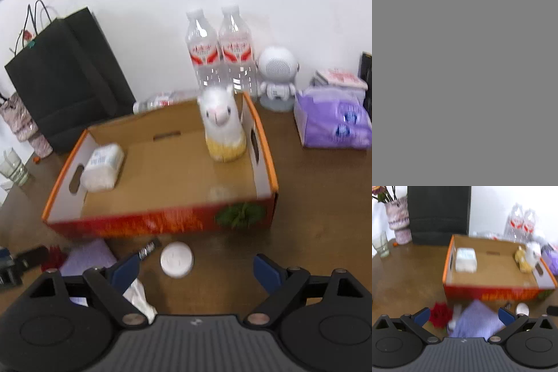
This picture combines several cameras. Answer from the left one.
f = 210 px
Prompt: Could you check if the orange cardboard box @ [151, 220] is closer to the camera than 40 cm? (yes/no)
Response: yes

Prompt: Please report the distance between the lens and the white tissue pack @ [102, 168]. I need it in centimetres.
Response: 34.4 cm from the camera.

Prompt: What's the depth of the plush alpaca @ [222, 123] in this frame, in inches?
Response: 9.7 in from the camera.

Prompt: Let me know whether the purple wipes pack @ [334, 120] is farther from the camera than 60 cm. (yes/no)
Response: no

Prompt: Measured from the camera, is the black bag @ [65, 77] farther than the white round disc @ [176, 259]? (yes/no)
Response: yes

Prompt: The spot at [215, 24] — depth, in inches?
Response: The depth is 12.5 in.

